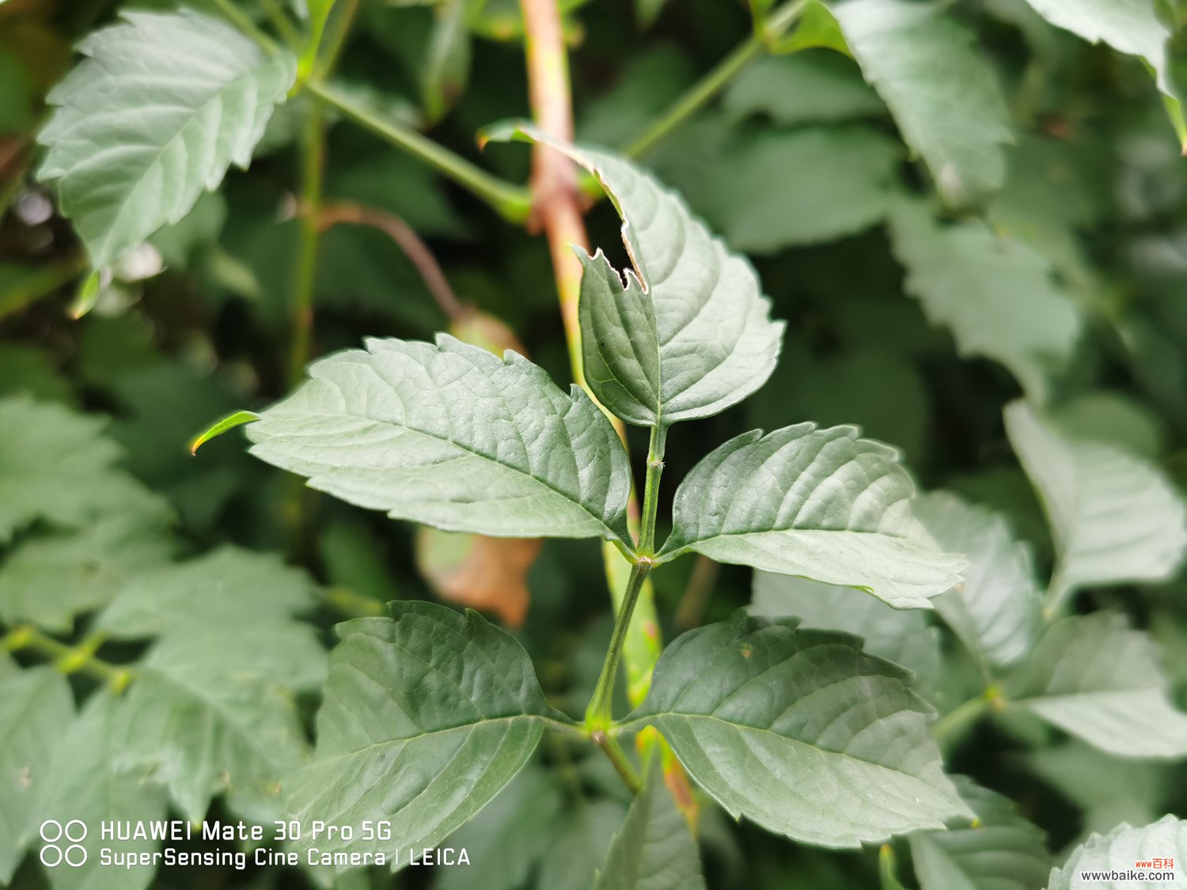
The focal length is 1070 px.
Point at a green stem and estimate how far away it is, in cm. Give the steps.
Location: (308, 241)
Edge pixels: (298, 381), (315, 104)
Size in pixels = √((315 - 298)² + (381 - 104)²) = 278 px
Real size ≈ 5.8 cm
Distance = focal length × real size / size in pixels = 1070 × 5.8 / 278 = 22.3 cm
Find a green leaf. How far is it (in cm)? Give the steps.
Location: (453, 441)
Edge pixels: (268, 410), (628, 477)
Size in pixels = √((628 - 268)² + (477 - 410)²) = 366 px
Real size ≈ 4.2 cm
Distance = focal length × real size / size in pixels = 1070 × 4.2 / 366 = 12.3 cm
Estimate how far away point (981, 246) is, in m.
0.219
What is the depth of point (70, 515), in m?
0.193
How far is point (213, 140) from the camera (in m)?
0.151
